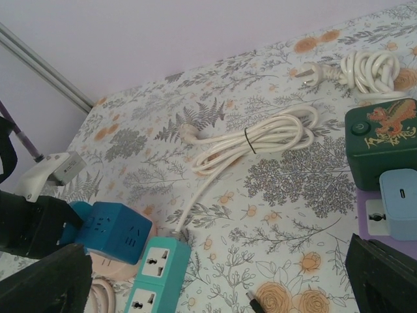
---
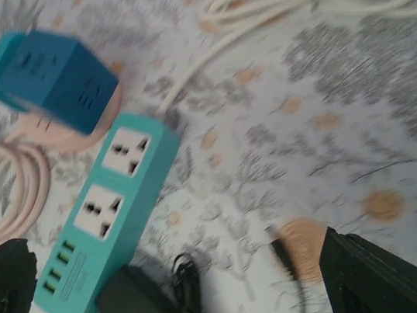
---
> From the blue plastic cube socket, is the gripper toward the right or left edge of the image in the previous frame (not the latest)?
Left.
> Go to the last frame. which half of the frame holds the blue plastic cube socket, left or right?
Left.
